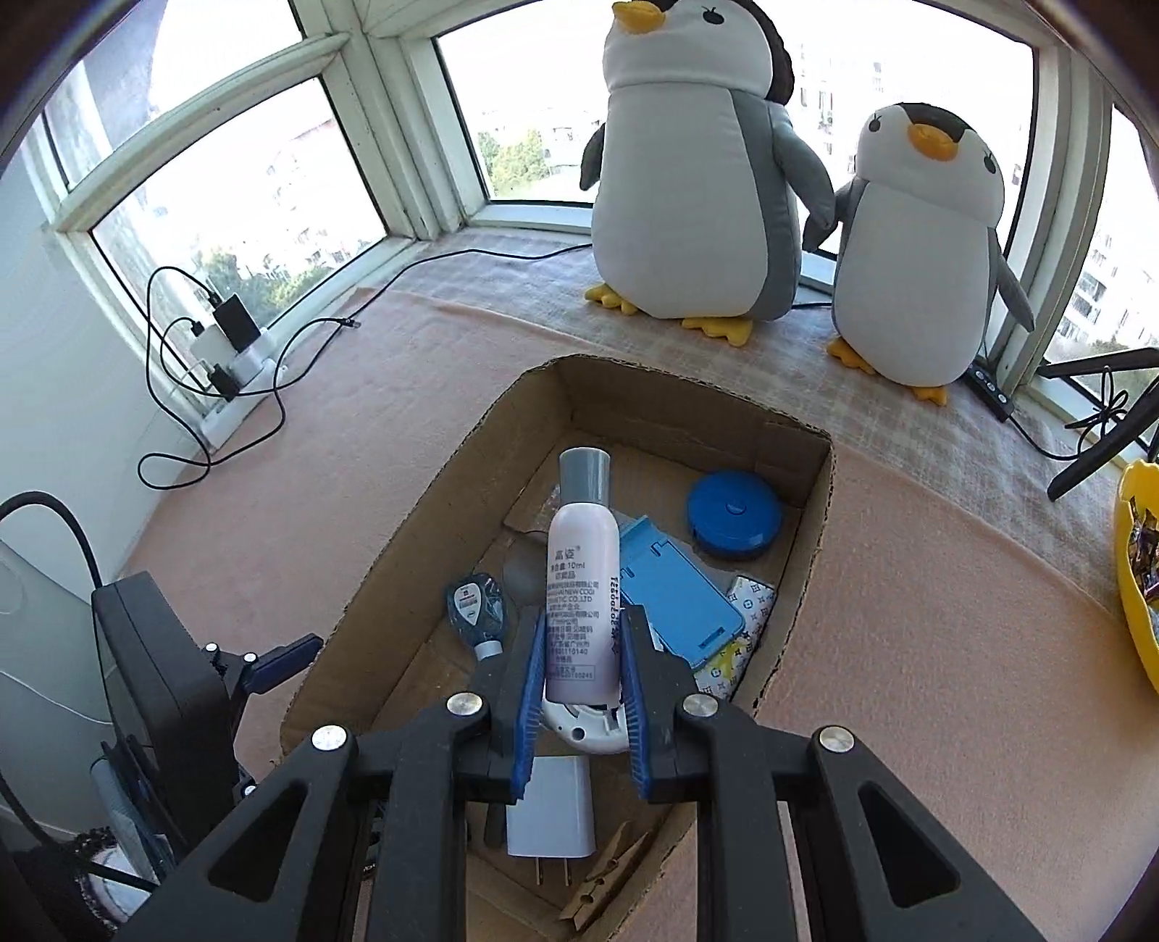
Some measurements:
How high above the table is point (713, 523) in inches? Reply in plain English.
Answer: Its height is 0.8 inches.
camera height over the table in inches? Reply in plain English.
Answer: The camera is at 8.6 inches.
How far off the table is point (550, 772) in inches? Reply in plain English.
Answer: Its height is 1.2 inches.
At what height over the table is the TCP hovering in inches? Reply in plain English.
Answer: The tips are 3.6 inches up.
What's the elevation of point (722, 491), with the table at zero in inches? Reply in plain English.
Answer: It's 0.8 inches up.
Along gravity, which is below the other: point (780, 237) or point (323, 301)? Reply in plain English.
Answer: It's point (323, 301).
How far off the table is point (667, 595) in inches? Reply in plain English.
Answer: Its height is 0.8 inches.
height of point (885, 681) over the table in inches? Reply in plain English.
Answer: Its height is 0.0 inches.
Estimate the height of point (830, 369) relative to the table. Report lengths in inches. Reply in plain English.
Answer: Its height is 0.0 inches.
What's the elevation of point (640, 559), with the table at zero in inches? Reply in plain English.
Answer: It's 0.7 inches up.
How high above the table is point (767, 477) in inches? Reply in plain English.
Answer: It's 0.8 inches up.
